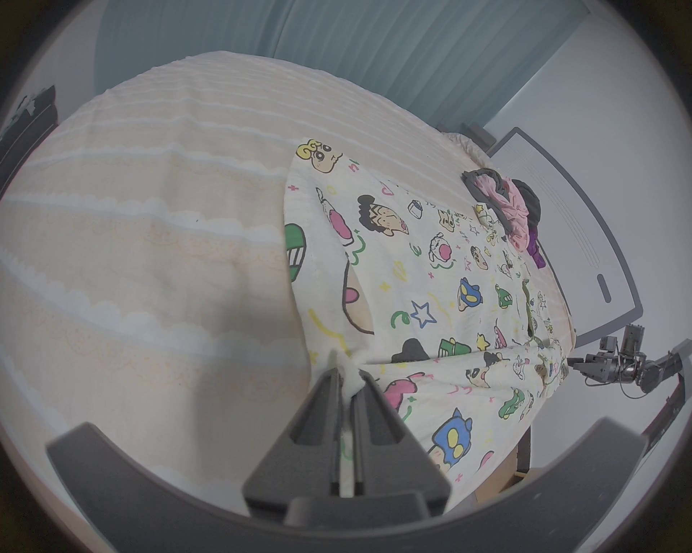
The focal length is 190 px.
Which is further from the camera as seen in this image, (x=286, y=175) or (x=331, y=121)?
(x=331, y=121)

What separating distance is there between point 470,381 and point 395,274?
0.353 feet

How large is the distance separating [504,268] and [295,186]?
0.384 metres

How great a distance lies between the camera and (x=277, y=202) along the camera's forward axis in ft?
0.461

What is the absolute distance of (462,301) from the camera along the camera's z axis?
18.1 cm

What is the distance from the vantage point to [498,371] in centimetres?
13.1

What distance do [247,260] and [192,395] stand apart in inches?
3.26

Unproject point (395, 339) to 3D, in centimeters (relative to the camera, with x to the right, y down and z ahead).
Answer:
(3.3, 4.0, 11.3)

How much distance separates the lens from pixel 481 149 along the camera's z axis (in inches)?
42.63

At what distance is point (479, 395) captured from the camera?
112 mm

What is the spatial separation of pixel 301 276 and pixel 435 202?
27.8cm

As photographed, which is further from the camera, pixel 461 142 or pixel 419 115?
pixel 419 115

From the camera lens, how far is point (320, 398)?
65 millimetres

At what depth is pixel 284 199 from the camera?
0.130 metres

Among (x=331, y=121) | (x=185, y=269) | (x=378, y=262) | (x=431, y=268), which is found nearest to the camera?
(x=185, y=269)

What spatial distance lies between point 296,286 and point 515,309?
1.124 ft

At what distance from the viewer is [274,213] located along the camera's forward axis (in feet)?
0.442

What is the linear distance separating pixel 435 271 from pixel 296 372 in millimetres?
163

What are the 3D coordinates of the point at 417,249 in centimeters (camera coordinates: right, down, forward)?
(7.8, -2.9, 19.1)

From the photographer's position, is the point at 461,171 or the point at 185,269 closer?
the point at 185,269

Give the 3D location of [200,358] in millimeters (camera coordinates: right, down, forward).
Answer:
(-72, 41, 76)

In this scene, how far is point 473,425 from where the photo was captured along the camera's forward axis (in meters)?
0.105

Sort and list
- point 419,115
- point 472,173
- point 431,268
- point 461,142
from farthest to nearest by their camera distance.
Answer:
point 419,115, point 461,142, point 472,173, point 431,268
